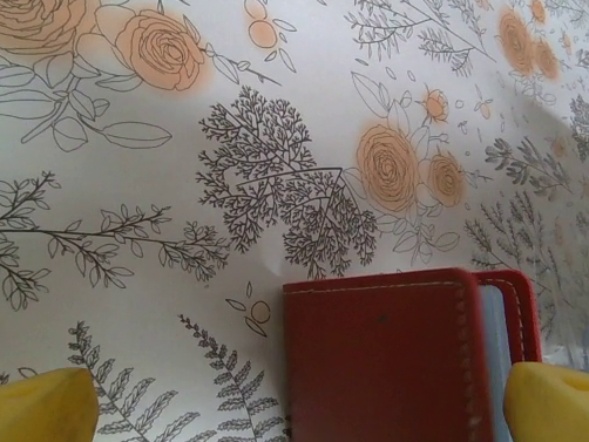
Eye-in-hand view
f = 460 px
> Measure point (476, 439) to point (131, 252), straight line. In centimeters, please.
9.9 centimeters
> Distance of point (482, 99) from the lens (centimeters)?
26.3 centimeters
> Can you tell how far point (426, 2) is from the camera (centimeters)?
24.3 centimeters
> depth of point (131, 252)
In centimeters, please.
13.0 centimeters
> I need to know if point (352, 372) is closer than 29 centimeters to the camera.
yes
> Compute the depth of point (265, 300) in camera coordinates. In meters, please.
0.154 meters
